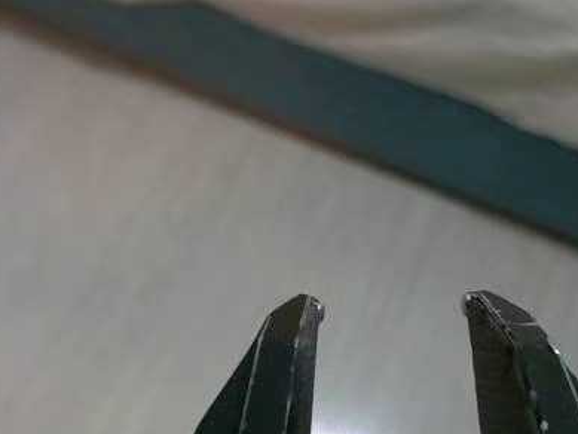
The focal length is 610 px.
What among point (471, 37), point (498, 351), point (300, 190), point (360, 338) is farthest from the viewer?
point (300, 190)

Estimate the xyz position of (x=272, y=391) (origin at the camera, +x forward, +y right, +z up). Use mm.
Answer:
(83, -2, -24)

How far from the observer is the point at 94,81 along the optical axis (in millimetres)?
1007

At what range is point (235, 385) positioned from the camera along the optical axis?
0.087 meters

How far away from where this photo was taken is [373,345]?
828 mm

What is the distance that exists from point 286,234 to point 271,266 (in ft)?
0.184

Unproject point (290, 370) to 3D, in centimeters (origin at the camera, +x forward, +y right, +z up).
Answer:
(8.7, 0.0, -2.2)

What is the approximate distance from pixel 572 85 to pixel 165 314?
58.7 centimetres

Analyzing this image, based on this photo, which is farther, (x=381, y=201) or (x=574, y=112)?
(x=381, y=201)

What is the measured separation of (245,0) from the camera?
686 millimetres

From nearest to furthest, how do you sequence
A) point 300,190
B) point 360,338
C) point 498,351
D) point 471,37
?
point 498,351 → point 471,37 → point 360,338 → point 300,190

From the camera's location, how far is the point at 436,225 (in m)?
0.918

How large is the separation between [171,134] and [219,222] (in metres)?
0.172

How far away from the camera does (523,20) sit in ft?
1.814

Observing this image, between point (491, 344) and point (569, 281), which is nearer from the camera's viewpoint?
point (491, 344)

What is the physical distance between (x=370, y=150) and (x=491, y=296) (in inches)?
30.17

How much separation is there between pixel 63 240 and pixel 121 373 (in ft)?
0.700

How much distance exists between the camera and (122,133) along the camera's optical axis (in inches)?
37.96

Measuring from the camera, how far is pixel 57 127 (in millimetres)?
964

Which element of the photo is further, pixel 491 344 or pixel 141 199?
pixel 141 199

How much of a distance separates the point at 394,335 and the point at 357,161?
0.289 metres

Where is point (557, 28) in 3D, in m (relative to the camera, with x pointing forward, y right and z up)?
(0.544, 0.254, 0.179)

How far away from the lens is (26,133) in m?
0.958
